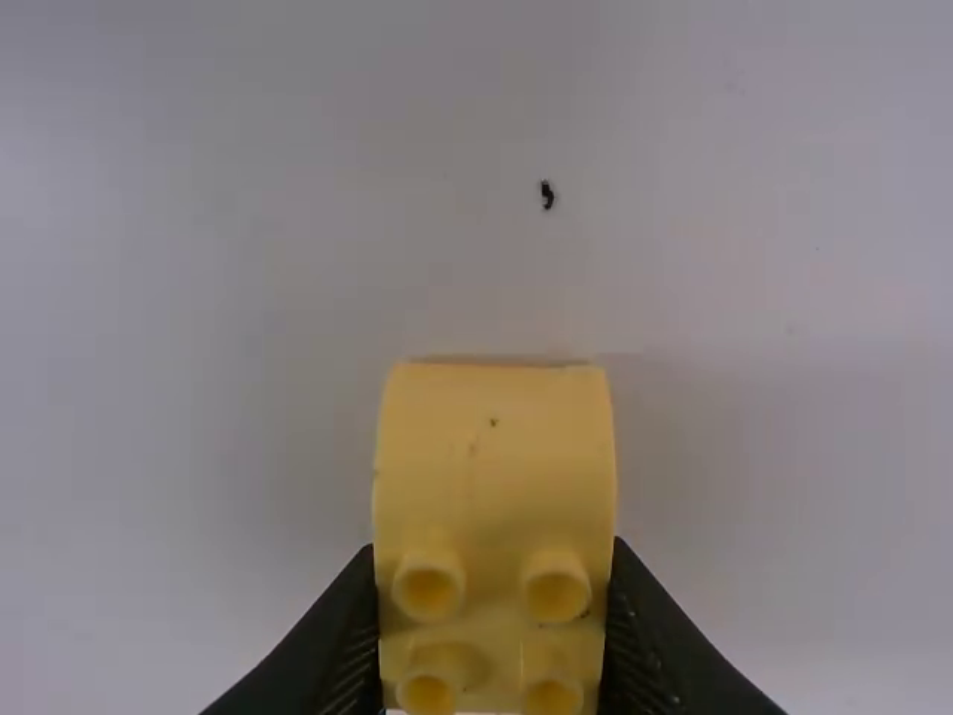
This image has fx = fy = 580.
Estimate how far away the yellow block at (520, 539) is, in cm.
7.6
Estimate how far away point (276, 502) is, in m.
0.102
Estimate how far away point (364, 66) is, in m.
0.076
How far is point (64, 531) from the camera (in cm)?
10.2
